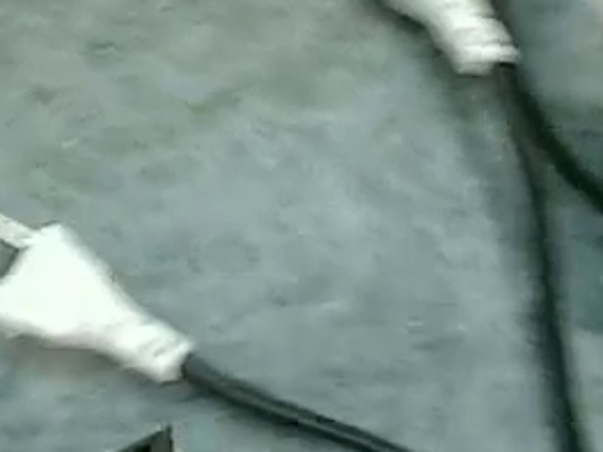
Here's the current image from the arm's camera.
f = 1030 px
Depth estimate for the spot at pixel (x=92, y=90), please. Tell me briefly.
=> From the viewpoint of this photo, the spot at pixel (x=92, y=90) is 23.8 cm away.
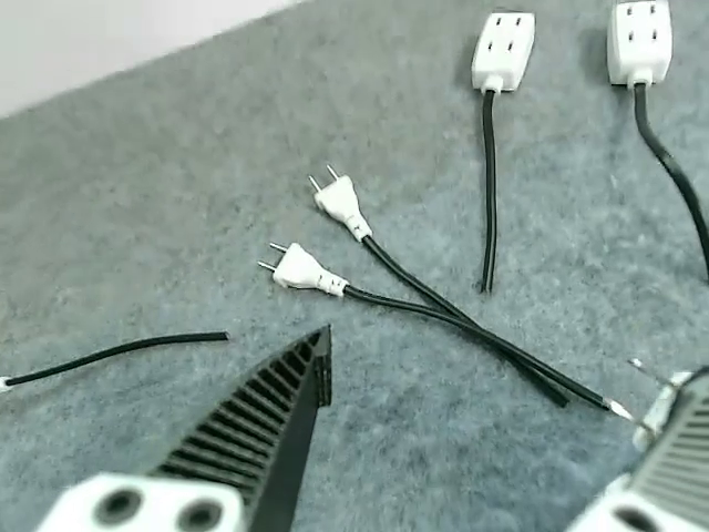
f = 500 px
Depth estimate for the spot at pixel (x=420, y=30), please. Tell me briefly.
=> From the viewpoint of this photo, the spot at pixel (x=420, y=30) is 35.3 cm away.
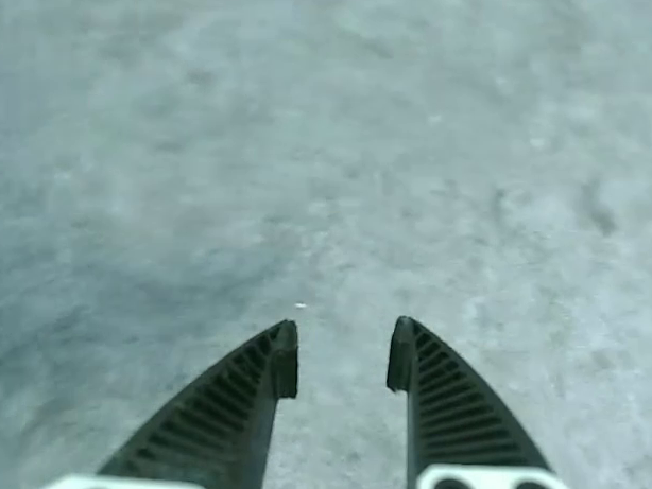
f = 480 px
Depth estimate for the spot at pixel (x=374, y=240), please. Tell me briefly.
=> From the viewpoint of this photo, the spot at pixel (x=374, y=240) is 17.7 cm away.
